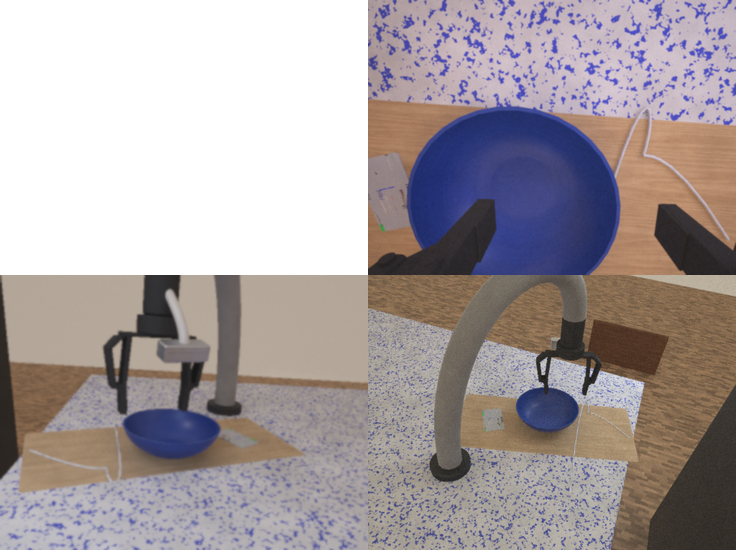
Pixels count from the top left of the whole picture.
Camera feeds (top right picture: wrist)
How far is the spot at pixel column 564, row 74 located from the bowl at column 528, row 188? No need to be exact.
123 millimetres.
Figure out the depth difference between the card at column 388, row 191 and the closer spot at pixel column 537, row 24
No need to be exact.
31 millimetres.
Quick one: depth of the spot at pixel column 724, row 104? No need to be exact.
174 millimetres.
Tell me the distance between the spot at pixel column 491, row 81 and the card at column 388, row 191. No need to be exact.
168 millimetres.
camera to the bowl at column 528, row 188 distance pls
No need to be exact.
188 millimetres.
